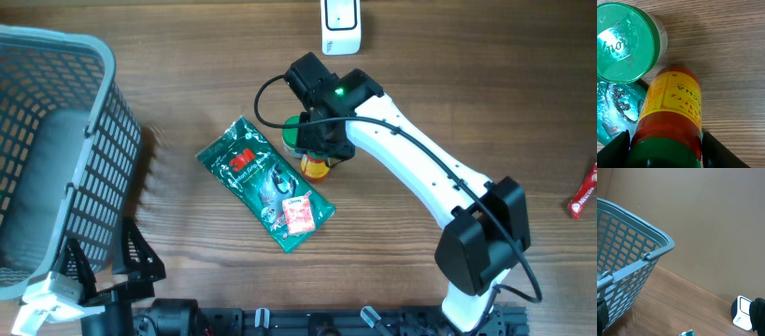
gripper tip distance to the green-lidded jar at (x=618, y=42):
3.3 in
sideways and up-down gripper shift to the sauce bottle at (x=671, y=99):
0.2 in right and 0.7 in up
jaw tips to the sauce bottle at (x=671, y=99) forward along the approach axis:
0.7 in
